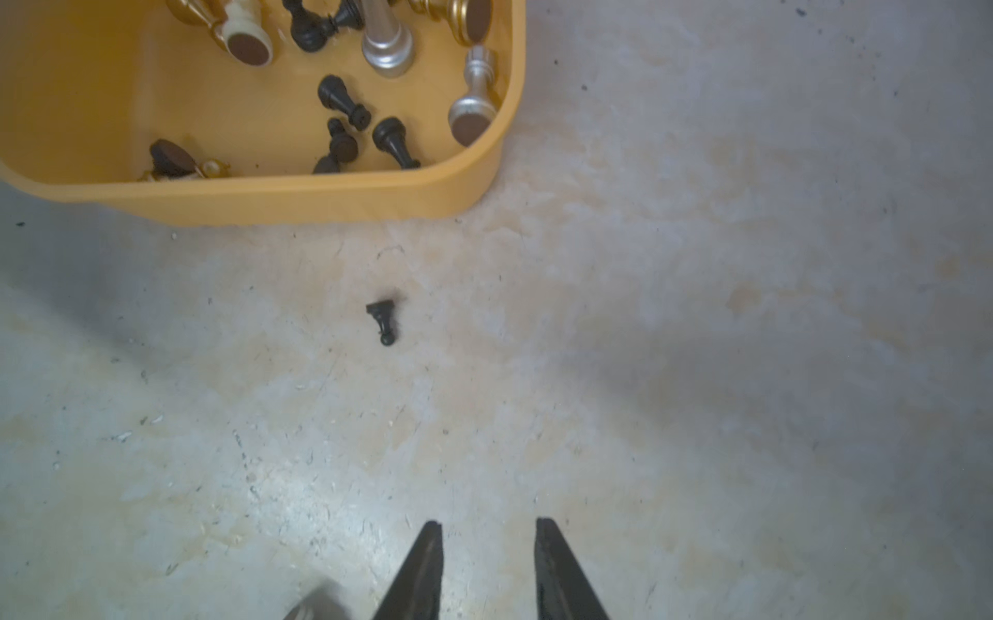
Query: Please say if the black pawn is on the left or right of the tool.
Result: left
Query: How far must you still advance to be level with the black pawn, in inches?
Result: 4.4in
